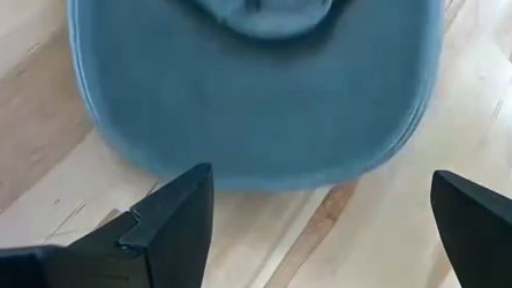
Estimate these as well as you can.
- end-effector offset to the brim @ x=255, y=86: 3.8 cm to the left / 0.8 cm up / 8.9 cm forward
